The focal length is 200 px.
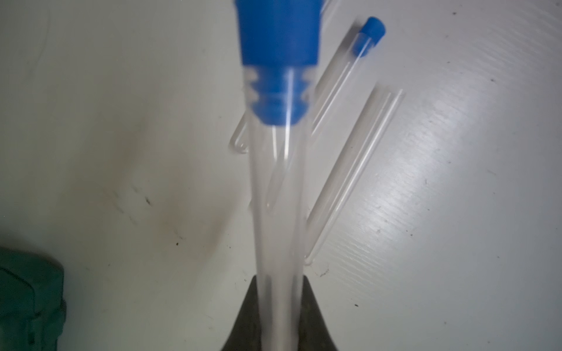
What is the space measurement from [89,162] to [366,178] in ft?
0.800

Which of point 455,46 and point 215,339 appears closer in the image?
point 455,46

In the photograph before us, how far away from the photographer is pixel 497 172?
15.7 cm

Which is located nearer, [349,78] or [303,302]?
[303,302]

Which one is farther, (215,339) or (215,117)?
(215,339)

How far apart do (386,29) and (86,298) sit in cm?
35.5

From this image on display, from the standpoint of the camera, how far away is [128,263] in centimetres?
18.9

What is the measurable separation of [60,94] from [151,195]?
110 millimetres

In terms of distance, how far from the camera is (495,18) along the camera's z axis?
0.141m

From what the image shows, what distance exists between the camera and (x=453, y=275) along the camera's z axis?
0.172 metres

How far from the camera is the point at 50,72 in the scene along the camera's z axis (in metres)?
0.166

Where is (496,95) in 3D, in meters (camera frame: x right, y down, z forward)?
(0.164, -0.057, 0.148)

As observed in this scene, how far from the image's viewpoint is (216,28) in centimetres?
15.3

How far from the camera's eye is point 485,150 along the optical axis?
15.5 cm

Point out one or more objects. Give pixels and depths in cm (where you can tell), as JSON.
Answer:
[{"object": "open tube", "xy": [356, 173], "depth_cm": 16.3}, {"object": "held tube", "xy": [277, 197]}]

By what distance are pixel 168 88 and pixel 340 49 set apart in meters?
0.141

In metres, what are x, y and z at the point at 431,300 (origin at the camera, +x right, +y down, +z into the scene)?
(0.136, 0.106, 0.177)

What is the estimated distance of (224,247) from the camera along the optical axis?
180mm
